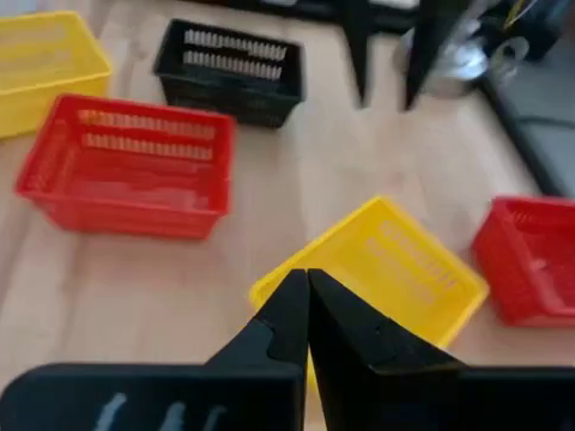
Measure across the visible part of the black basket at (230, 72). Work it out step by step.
Real size ~ 15.3 cm
Edges: (157, 59), (302, 90)
Size in pixels = sqrt((302 - 157)**2 + (90 - 59)**2) = 148 px
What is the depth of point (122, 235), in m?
0.325
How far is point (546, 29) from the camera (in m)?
2.418
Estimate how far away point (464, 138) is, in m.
0.499
